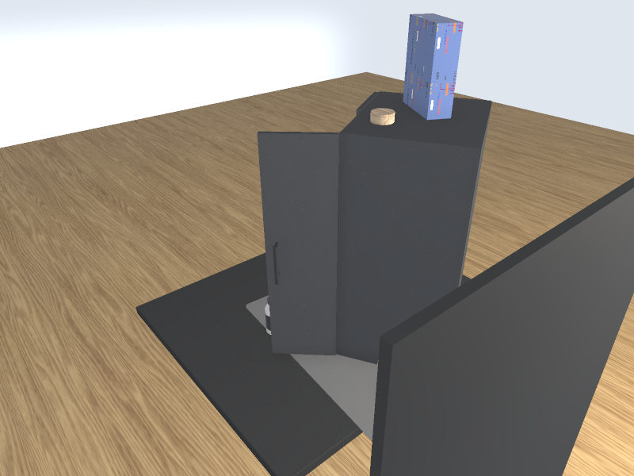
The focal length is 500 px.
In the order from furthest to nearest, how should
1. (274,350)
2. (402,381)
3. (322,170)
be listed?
(274,350) → (322,170) → (402,381)

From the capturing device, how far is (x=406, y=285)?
117.1 cm

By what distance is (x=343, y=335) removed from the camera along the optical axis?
4.317 feet

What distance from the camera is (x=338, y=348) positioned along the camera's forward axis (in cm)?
134.7

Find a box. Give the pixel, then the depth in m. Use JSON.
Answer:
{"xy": [432, 64], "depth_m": 1.056}

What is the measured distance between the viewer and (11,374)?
2196 mm

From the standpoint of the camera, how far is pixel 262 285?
5.365 feet

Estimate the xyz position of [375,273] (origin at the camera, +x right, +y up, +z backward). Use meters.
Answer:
(0.138, -0.084, -1.185)

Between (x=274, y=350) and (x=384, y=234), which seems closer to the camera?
(x=384, y=234)

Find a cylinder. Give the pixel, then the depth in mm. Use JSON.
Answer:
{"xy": [382, 117], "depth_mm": 1076}

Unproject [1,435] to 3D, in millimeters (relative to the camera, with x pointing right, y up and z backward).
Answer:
(-1215, -761, -1919)

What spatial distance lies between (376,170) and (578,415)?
3.220 ft

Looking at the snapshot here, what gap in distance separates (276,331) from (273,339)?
0.098 ft

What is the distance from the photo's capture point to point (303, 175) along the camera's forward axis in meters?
1.088

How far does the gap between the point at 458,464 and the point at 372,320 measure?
0.432 metres

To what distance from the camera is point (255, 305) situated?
5.074 feet

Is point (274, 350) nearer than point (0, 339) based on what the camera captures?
Yes

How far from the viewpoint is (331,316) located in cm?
128.2

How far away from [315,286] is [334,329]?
14.4 centimetres
